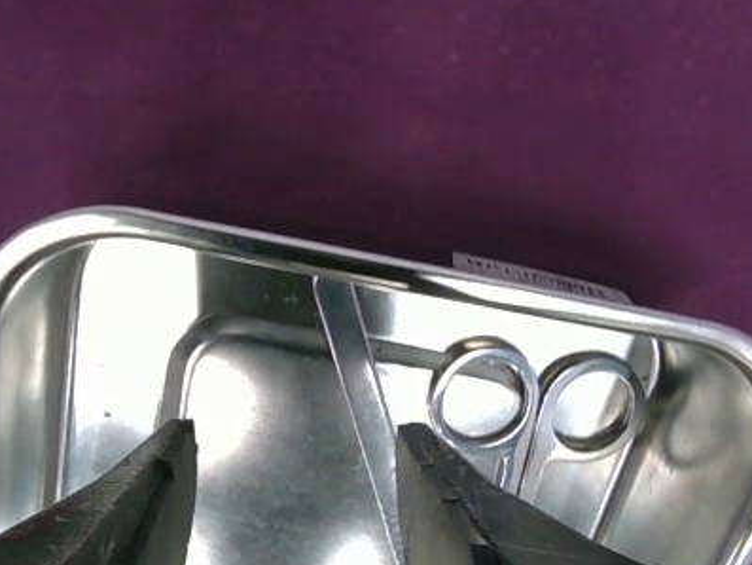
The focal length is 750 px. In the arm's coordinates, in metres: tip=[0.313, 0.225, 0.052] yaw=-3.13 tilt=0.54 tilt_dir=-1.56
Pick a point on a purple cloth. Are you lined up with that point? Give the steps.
Purple cloth: at (633, 82)
Spot straight below the gripper: (298, 372)
Gap right in the picture ≈ 0.070 m
Gap up in the picture ≈ 0.068 m
Picture right, in the arm's axes = (cos(yaw), sin(yaw)) = (cos(-3.13), sin(-3.13)) = (-1.000, -0.012)
Picture up, in the arm's axes = (-sin(yaw), cos(yaw)) = (0.012, -1.000)
Move = gap right × picture right + gap up × picture up = 0.070 × (-1.000, -0.012) + 0.068 × (0.012, -1.000) = (-0.069, -0.069) m
New position = tip + move = (0.313, 0.225) + (-0.069, -0.069) = (0.244, 0.156) m
Distance to move = √((-0.069)² + (-0.069)²) = 0.098 m
Lined up (within 0.02 m)? 0.098 ≥ 0.02, so no
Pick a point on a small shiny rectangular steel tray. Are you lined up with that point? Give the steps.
Small shiny rectangular steel tray: at (116, 319)
Spot straight below the gripper: (298, 372)
Gap right in the picture ≈ -0.044 m
Gap up in the picture ≈ 0.014 m
Picture right, in the arm's axes = (cos(yaw), sin(yaw)) = (cos(-3.13), sin(-3.13)) = (-1.000, -0.012)
Picture up, in the arm's axes = (-sin(yaw), cos(yaw)) = (0.012, -1.000)
Move = gap right × picture right + gap up × picture up = -0.044 × (-1.000, -0.012) + 0.014 × (0.012, -1.000) = (0.044, -0.013) m
New position = tip + move = (0.313, 0.225) + (0.044, -0.013) = (0.357, 0.212) m
Distance to move = √(0.044² + (-0.013)²) = 0.046 m
Lined up (within 0.02 m)? 0.046 ≥ 0.02, so no
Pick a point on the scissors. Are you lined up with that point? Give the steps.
Scissors: at (525, 442)
Spot straight below the gripper: (298, 372)
Gap right in the picture ≈ 0.058 m
Gap up in the picture ≈ -0.019 m
Picture right, in the arm's axes = (cos(yaw), sin(yaw)) = (cos(-3.13), sin(-3.13)) = (-1.000, -0.012)
Picture up, in the arm's axes = (-sin(yaw), cos(yaw)) = (0.012, -1.000)
Move = gap right × picture right + gap up × picture up = 0.058 × (-1.000, -0.012) + (-0.019) × (0.012, -1.000) = (-0.058, 0.018) m
New position = tip + move = (0.313, 0.225) + (-0.058, 0.018) = (0.255, 0.243) m
Distance to move = √((-0.058)² + 0.018²) = 0.061 m
Lined up (within 0.02 m)? 0.061 ≥ 0.02, so no
